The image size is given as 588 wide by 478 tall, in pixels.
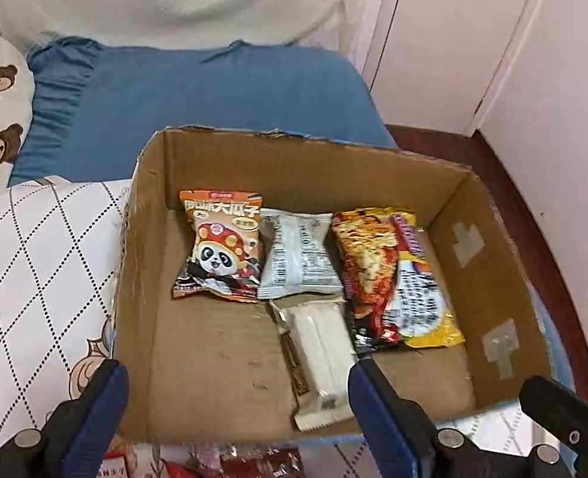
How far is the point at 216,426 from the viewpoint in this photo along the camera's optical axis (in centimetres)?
25.6

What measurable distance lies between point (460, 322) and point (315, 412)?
20.2 centimetres

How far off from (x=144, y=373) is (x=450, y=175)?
14.21 inches

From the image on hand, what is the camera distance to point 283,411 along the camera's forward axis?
277 mm

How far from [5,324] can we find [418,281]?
0.408 metres

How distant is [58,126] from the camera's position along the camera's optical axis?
951 millimetres

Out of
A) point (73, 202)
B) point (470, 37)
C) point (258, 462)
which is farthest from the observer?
point (470, 37)

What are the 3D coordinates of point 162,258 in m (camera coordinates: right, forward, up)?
(-0.122, 0.324, -0.017)

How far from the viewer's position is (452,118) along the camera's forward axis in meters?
2.139

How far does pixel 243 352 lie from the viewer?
11.81 inches

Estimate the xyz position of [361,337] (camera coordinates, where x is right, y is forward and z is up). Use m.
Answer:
(0.062, 0.320, -0.088)

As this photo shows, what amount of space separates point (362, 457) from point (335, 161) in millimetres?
272

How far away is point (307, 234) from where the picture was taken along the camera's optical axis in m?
0.348

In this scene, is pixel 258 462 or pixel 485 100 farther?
pixel 485 100

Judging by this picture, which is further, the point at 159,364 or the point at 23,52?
the point at 23,52

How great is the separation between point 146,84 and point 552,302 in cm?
211.3

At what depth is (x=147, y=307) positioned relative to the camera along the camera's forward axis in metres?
0.270

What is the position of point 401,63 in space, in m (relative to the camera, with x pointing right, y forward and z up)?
(0.600, 1.754, 0.934)

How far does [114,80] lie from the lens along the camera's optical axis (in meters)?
1.120

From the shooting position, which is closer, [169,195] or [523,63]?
[169,195]

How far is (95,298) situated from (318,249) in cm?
21.5

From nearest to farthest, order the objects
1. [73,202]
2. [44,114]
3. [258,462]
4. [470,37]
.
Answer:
[258,462] → [73,202] → [44,114] → [470,37]

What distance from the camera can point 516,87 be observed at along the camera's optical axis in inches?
70.77
